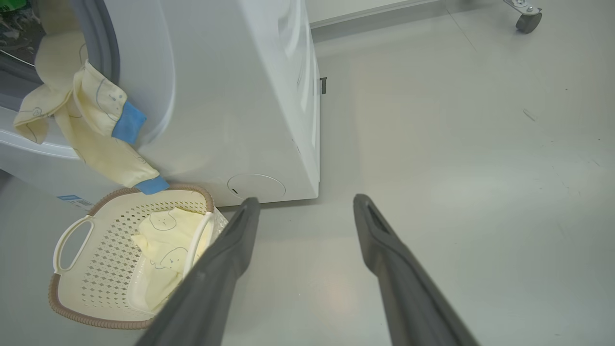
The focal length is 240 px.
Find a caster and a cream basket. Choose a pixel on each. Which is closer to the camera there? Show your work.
Caster: at (528, 22), depth ≈ 64.8 cm
Cream basket: at (97, 289), depth ≈ 45.1 cm
Comparison: 45.1 < 64.8
Closer: cream basket
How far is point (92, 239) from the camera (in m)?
0.466
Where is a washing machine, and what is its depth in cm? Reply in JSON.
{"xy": [208, 60], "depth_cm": 25.6}
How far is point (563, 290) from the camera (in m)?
0.354
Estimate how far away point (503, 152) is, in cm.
49.7
